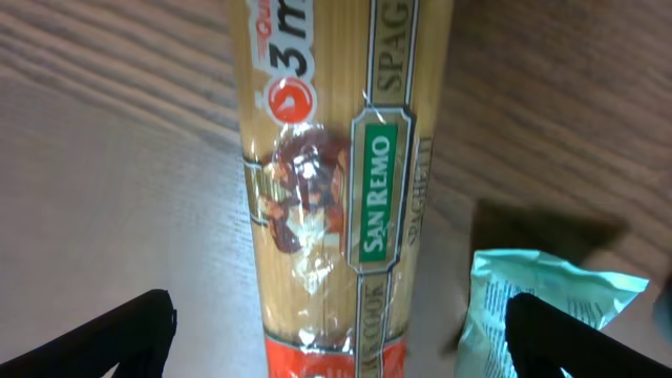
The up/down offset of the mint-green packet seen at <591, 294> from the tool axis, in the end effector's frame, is 4.9 centimeters down.
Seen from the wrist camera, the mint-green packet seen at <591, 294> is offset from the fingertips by 12.8 centimeters right.
